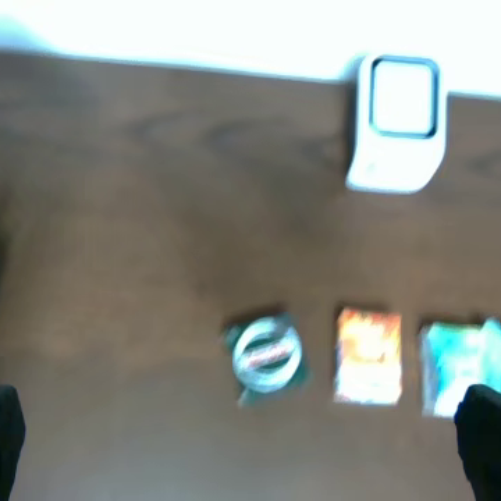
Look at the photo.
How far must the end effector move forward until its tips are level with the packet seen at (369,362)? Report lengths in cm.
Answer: 24.5 cm.
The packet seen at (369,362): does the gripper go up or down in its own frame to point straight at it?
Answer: Down.
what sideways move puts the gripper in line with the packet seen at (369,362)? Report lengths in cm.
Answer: Right by 11.8 cm.
